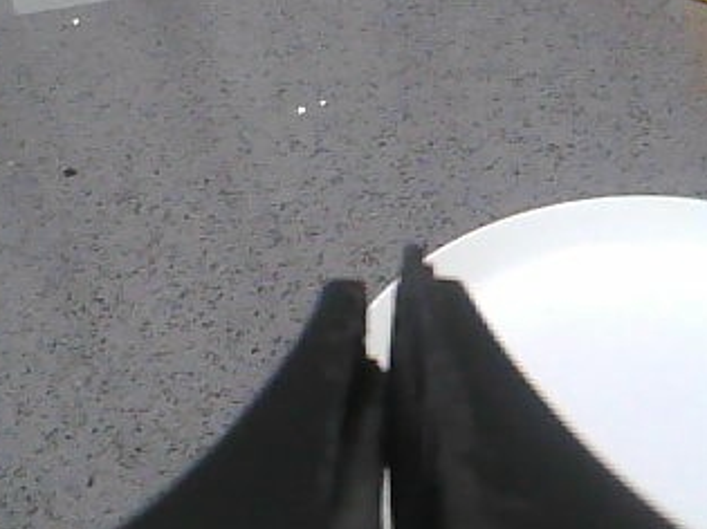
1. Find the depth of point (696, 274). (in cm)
38.7 cm
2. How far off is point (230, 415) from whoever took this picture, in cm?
38.7 cm
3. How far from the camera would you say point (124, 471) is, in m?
0.378 m
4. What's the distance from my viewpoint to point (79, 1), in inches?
28.3 in
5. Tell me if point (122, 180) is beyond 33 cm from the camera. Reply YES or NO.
YES
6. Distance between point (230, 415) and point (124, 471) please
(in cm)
3.8 cm
